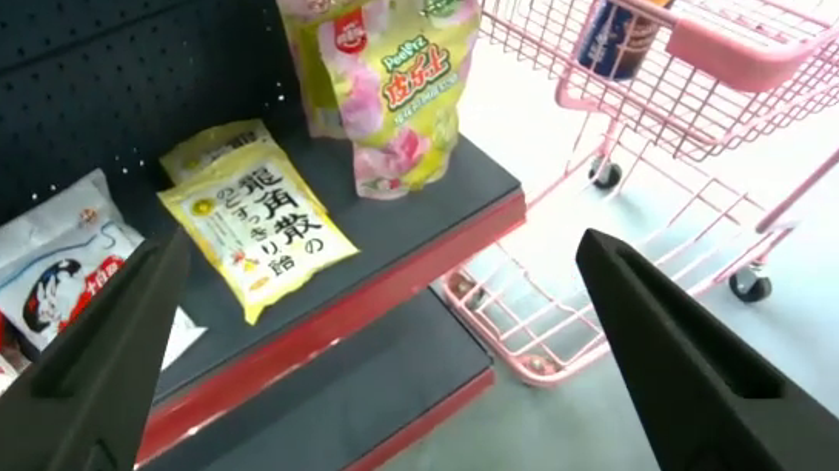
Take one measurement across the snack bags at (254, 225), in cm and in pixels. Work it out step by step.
True size ≈ 13.1 cm
Endpoints: (208, 258), (307, 188)
Apparent size = √((307 − 208)² + (258 − 188)²) = 121 px
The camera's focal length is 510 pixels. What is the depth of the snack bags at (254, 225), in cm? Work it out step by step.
Depth = focal length × true size ÷ apparent size = 510 × 13.1 ÷ 121 = 55.2 cm
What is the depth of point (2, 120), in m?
0.497
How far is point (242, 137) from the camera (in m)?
0.612
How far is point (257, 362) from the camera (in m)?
0.489
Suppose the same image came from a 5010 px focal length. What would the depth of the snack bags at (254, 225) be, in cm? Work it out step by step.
Depth = focal length × true size ÷ apparent size = 5010 × 13.1 ÷ 121 = 542.4 cm
